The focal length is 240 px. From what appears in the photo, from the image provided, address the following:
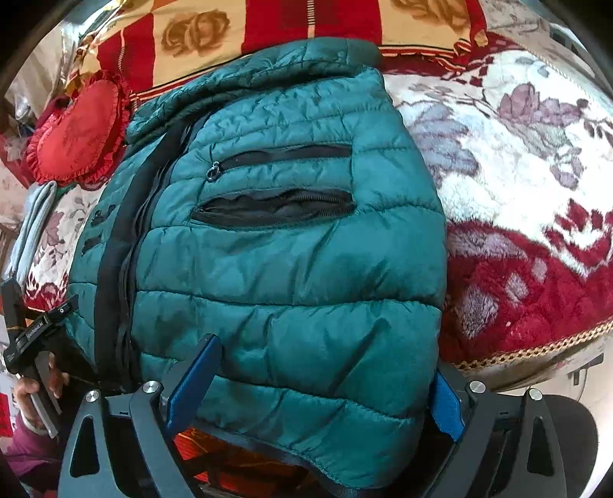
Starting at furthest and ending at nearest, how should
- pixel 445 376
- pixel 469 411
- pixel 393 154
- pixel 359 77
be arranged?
pixel 359 77 → pixel 393 154 → pixel 445 376 → pixel 469 411

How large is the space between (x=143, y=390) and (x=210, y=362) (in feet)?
0.119

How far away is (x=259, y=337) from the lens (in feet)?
0.353

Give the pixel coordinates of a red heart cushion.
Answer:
[77,130]

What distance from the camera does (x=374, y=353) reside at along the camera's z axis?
8.9 cm

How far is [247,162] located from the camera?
0.154m

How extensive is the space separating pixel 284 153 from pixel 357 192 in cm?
6.4

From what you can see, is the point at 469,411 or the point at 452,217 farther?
the point at 452,217

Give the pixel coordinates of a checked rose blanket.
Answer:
(306, 23)

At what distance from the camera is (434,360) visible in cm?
8.0

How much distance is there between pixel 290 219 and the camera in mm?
125

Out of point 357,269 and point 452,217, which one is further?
point 452,217

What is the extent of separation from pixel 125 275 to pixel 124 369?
0.243 feet

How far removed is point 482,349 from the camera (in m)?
0.103

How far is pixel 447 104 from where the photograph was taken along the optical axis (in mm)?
175

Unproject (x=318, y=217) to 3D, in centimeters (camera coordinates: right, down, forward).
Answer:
(0.5, -2.8, 12.0)

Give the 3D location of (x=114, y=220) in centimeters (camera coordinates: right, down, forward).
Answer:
(-18.7, -4.9, 16.7)

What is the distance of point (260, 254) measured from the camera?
0.395 feet

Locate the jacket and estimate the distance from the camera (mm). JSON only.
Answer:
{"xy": [290, 261], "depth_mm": 114}

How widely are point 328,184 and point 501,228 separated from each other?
0.120 m
